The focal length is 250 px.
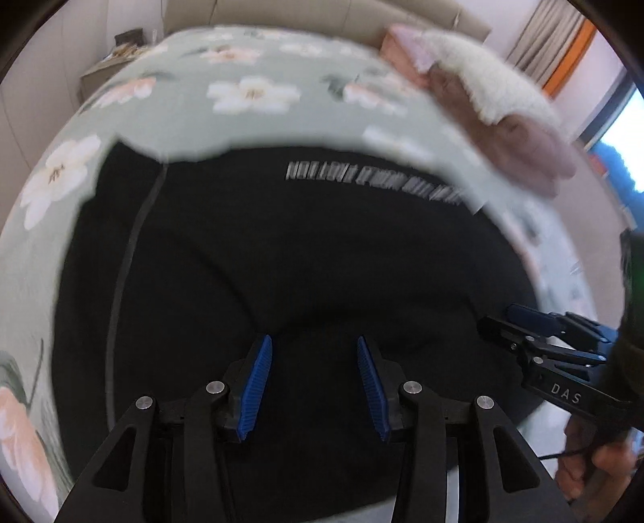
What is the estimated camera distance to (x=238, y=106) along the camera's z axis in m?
0.361

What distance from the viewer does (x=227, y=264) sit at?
0.485 feet

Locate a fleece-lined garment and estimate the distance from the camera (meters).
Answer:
(499, 109), 0.462 meters

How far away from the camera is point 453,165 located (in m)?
0.467

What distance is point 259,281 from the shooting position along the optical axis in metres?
0.146

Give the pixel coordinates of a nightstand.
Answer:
(117,60)

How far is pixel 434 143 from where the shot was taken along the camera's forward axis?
0.491 meters

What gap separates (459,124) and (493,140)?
15.7 cm

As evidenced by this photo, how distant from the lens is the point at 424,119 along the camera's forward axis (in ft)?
1.843

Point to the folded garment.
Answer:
(306, 250)

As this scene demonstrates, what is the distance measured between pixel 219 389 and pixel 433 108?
3.162ft

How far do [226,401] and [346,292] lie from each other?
3.86 inches

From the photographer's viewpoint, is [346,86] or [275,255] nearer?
[275,255]

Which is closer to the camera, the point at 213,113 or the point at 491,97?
the point at 213,113

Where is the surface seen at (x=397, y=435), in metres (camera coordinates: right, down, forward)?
(0.025, 0.050, 0.064)

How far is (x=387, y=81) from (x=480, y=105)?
349 millimetres

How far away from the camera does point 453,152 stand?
505 mm

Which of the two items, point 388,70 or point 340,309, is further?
point 388,70

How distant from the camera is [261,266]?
151mm

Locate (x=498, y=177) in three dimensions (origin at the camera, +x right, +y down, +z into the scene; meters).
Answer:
(0.545, -0.294, 0.558)

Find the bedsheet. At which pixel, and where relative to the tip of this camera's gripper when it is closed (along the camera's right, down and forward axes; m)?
(250, 121), offset (-0.111, -0.290, 0.215)
